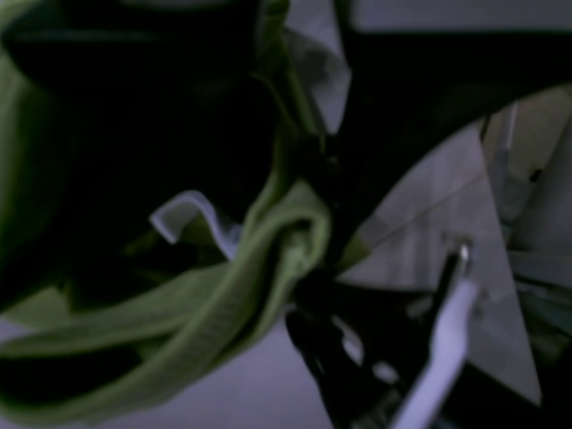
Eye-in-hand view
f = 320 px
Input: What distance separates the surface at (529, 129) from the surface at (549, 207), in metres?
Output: 0.648m
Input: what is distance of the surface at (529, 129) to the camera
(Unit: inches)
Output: 45.9in
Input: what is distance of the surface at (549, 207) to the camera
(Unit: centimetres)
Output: 68.9cm
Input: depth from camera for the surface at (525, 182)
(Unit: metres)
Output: 1.219m
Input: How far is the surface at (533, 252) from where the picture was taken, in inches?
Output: 27.0in
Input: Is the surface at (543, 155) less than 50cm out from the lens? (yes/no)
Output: no
